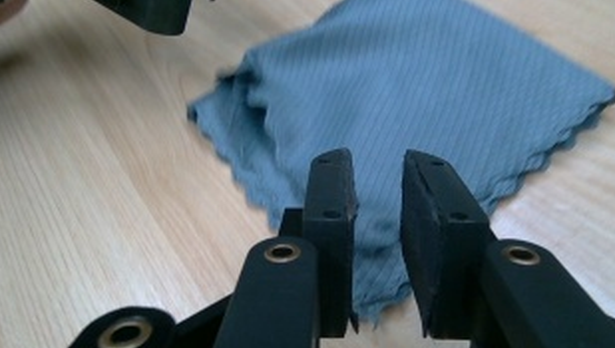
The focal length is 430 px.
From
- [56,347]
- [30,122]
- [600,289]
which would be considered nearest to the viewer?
[600,289]

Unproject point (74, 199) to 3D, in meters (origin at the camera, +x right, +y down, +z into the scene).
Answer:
(-0.093, 0.010, 0.182)

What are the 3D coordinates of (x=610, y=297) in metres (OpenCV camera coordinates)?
(0.086, 0.035, 0.116)

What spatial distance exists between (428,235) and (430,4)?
147 mm

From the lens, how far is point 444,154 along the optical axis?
0.153 m

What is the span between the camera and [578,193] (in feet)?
0.445

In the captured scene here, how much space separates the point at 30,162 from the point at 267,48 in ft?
0.382

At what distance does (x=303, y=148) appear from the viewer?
0.548ft

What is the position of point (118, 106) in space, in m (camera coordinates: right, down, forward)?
(-0.088, -0.032, 0.211)

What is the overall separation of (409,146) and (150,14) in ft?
0.329

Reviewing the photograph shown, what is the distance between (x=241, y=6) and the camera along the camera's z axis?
0.239 m

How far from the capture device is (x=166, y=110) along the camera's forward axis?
7.96 inches

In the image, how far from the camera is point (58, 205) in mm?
182

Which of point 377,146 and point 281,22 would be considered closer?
point 377,146

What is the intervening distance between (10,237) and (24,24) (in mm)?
160

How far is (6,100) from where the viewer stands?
23.2 cm

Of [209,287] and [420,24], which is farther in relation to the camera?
[420,24]

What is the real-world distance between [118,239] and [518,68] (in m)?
0.166

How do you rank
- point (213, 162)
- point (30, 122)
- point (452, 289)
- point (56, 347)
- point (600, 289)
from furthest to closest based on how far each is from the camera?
1. point (30, 122)
2. point (213, 162)
3. point (56, 347)
4. point (600, 289)
5. point (452, 289)

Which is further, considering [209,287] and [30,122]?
[30,122]

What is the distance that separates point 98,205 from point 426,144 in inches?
5.11

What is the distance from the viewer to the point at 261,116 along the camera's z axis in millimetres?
183

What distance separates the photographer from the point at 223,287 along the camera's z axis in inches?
5.71
